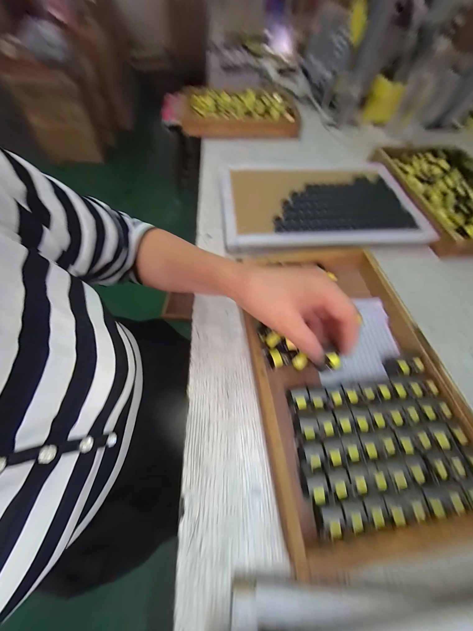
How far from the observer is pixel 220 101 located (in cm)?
62.5

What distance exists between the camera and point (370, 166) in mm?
487

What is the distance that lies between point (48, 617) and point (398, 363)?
51.91 inches

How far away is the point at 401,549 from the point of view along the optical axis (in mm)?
172

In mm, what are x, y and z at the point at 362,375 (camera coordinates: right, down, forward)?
(160, 76, 257)

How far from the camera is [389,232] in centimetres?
37.4

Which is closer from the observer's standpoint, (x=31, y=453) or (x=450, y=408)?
(x=31, y=453)

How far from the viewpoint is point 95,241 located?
222mm

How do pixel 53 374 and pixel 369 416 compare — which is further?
pixel 369 416

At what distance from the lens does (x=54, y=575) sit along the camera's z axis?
0.239 meters

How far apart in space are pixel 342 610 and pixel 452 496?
139 millimetres

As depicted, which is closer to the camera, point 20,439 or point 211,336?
point 20,439

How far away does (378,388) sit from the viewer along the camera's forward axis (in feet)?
0.794

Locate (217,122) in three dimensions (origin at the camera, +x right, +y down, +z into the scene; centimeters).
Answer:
(-5.5, -55.7, 58.9)

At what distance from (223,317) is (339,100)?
85.0cm

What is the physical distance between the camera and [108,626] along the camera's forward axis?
66.4 centimetres

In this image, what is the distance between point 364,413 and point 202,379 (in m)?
0.193

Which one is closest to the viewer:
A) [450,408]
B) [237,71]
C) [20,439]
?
[20,439]

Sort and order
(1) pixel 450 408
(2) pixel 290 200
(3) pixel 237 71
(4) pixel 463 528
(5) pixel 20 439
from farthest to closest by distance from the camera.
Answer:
(3) pixel 237 71 → (2) pixel 290 200 → (1) pixel 450 408 → (4) pixel 463 528 → (5) pixel 20 439

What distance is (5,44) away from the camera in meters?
1.239

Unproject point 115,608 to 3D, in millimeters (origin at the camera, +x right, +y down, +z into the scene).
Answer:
(-417, 1009, 701)

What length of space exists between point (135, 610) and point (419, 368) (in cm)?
119.2

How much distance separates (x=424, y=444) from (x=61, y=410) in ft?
1.124
